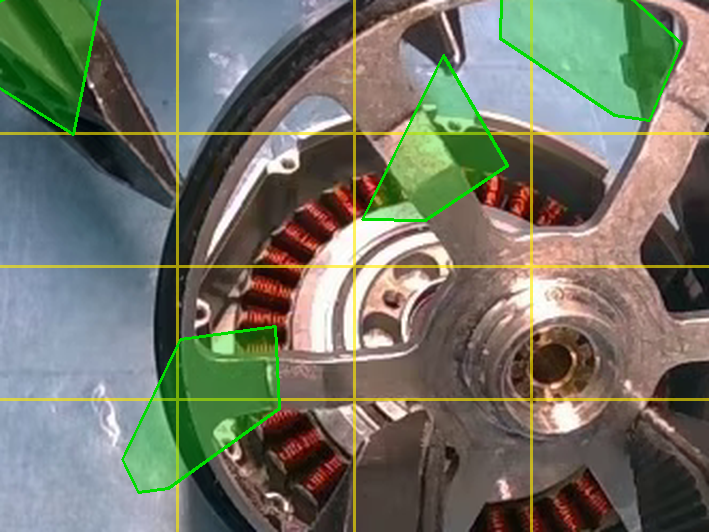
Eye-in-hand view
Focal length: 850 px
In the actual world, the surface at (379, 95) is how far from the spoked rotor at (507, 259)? about 2.2 cm
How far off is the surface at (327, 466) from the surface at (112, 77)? about 7.3 cm
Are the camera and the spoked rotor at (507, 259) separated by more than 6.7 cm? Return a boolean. true
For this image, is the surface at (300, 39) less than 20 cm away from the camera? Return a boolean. true
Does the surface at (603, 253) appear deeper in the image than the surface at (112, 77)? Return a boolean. false
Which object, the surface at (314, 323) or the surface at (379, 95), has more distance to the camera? the surface at (314, 323)
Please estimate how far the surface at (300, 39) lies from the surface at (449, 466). about 5.0 cm
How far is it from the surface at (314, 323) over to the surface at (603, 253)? about 5.5 cm
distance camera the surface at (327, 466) about 12.2 cm
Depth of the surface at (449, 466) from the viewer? about 9.8 cm
